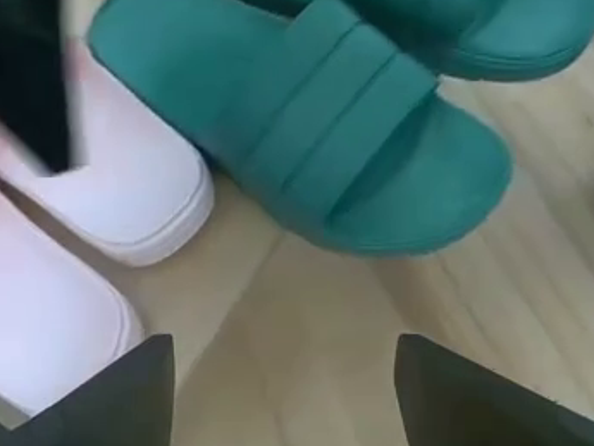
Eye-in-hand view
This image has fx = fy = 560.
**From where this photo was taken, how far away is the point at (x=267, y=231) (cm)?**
31.2

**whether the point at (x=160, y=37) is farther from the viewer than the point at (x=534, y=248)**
nope

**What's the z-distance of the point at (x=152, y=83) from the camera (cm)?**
32.8

